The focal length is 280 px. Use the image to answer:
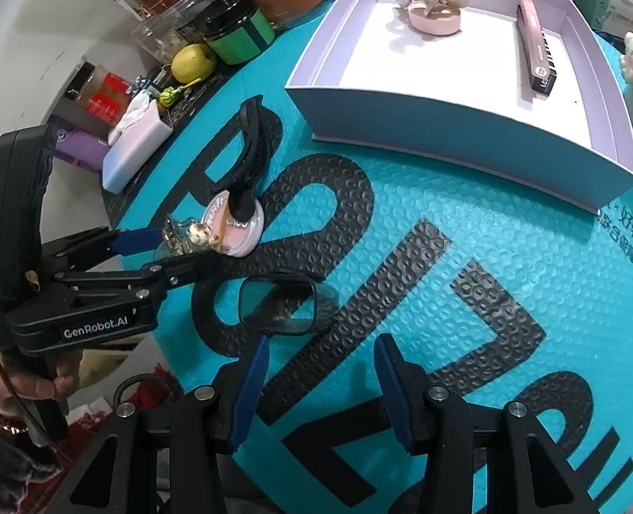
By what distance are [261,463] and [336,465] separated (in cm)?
5.9

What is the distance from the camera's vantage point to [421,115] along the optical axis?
0.129m

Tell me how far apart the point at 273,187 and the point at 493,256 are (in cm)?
15.9

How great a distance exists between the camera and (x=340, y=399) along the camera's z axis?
15.7 cm

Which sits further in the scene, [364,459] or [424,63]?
[424,63]

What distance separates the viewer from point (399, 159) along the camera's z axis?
0.566 feet

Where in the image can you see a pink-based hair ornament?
[433,17]

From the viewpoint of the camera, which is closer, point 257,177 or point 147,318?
point 147,318

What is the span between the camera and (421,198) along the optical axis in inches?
6.42

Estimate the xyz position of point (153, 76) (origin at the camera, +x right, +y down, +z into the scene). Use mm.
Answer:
(-240, -267, 292)

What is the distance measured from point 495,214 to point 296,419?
18.4cm

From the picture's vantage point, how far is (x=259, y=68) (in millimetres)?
244

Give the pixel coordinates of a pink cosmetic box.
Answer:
[537, 48]

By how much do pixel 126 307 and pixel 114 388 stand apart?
0.680 meters

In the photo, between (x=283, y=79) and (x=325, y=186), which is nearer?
(x=325, y=186)

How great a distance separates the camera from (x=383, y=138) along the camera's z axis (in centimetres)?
16.7

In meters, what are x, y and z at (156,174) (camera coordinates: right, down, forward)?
(-0.182, -0.095, 0.268)

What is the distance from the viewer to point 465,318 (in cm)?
14.1

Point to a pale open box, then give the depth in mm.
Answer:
[462, 138], 132 mm

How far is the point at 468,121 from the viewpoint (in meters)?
0.116
